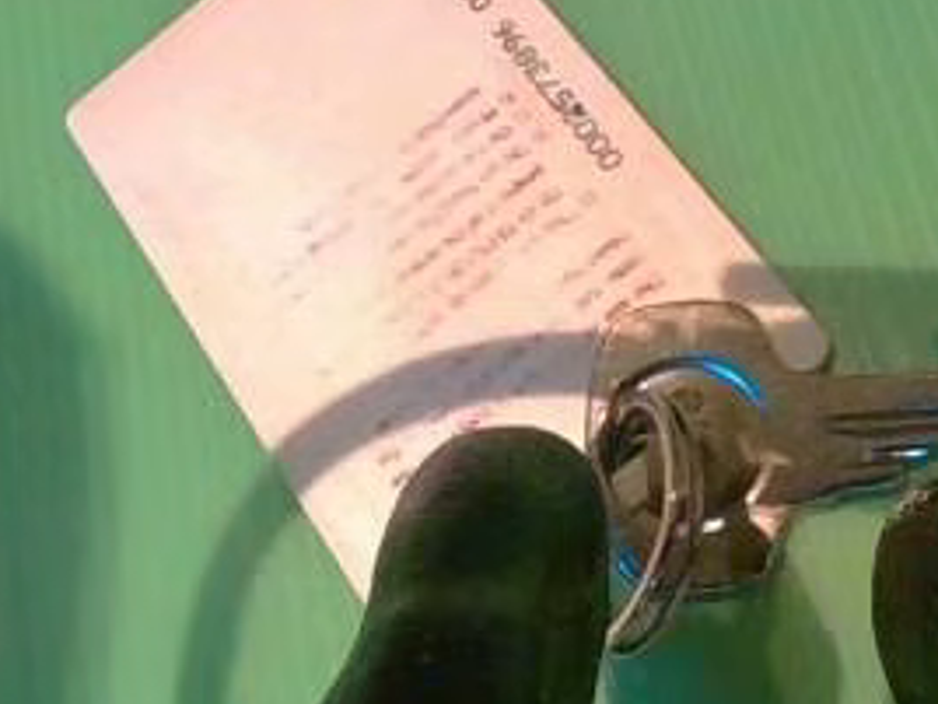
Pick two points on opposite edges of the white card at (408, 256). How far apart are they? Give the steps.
True span ≈ 4.8 cm
Edge pixels: (232, 394), (618, 93)
Apparent span = √((618 − 232)² + (394 − 93)²) = 489 px
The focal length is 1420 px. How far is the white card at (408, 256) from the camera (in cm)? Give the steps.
Distance = focal length × true span / apparent span = 1420 × 4.8 / 489 = 13.9 cm
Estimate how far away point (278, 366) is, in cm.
13.9
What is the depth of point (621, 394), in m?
0.126
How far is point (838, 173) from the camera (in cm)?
13.2
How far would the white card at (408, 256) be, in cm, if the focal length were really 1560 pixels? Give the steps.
Distance = focal length × true span / apparent span = 1560 × 4.8 / 489 = 15.3 cm
